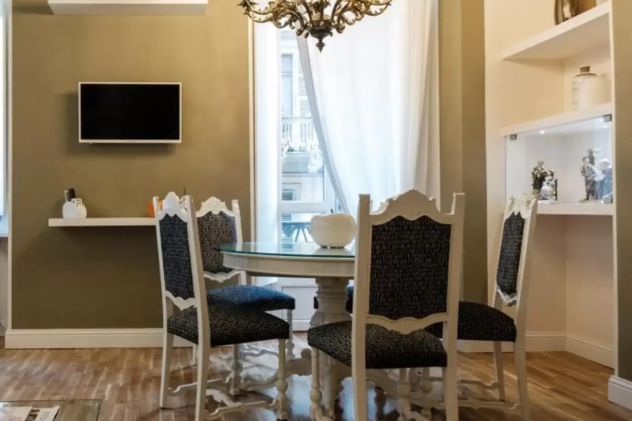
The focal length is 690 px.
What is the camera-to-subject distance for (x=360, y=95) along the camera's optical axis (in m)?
4.97

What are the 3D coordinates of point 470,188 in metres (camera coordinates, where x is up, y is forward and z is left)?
(0.14, 4.81, -0.97)

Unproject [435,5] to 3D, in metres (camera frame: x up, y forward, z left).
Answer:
(1.42, 5.02, -0.79)

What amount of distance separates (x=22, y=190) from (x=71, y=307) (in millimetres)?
888

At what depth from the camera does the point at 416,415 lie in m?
2.96

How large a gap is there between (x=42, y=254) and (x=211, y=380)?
1644 millimetres

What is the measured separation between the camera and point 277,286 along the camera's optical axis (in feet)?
17.2

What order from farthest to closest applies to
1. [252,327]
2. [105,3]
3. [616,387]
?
[105,3] → [616,387] → [252,327]

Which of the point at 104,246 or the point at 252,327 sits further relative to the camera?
the point at 104,246

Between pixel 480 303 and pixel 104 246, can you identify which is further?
pixel 104 246

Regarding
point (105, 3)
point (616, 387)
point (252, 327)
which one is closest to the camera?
point (252, 327)

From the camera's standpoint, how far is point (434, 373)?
167 inches

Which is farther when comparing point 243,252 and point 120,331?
point 120,331

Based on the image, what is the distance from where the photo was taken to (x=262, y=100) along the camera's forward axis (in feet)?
16.4

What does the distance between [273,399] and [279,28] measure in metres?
2.04

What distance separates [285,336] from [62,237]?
7.19ft

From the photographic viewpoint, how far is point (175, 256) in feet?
10.4

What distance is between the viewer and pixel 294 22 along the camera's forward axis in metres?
3.35

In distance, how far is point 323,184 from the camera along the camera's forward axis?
5236mm

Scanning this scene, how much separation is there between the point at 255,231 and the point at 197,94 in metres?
1.06

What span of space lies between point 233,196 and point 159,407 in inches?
75.3

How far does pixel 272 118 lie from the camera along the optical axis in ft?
16.6

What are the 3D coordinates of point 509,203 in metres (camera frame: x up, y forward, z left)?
(0.04, 3.53, -0.88)
